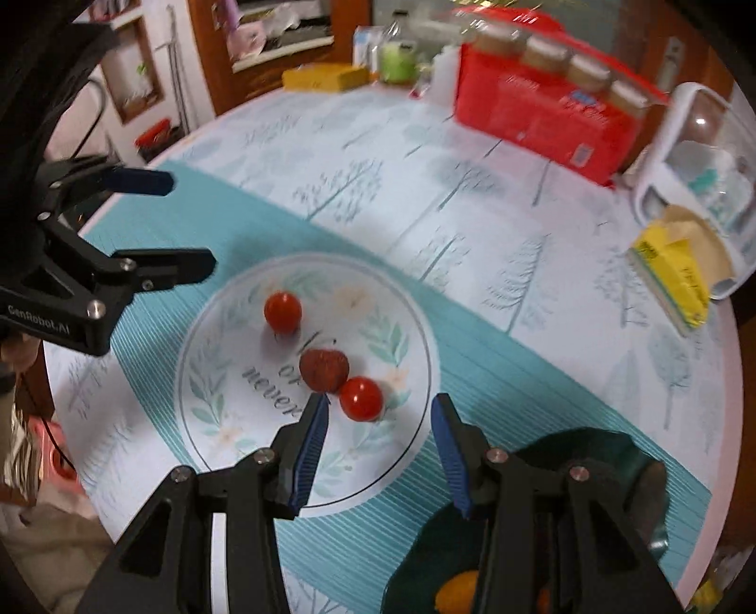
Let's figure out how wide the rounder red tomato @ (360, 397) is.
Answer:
2.6 centimetres
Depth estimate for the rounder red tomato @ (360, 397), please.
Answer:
16.5 centimetres
